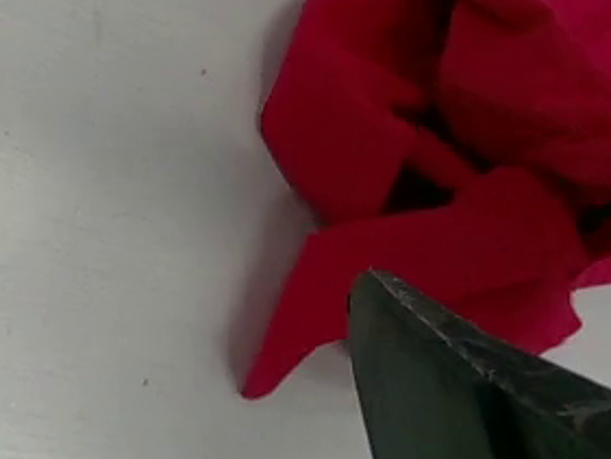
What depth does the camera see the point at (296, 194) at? 41.1 centimeters
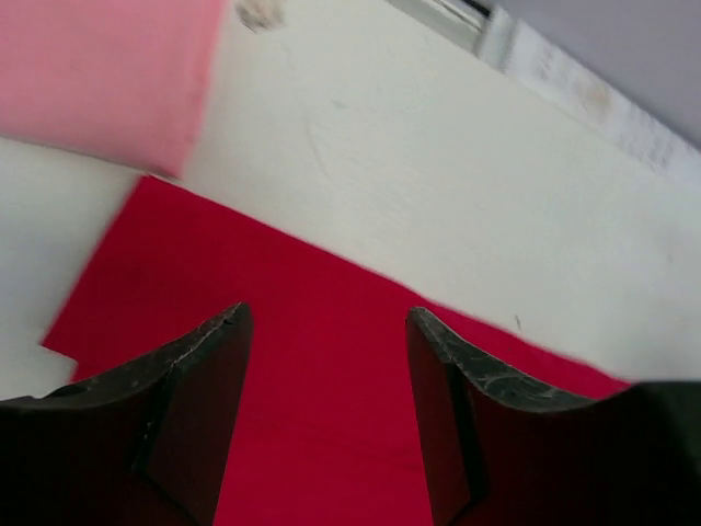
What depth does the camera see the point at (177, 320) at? 23.1 centimeters
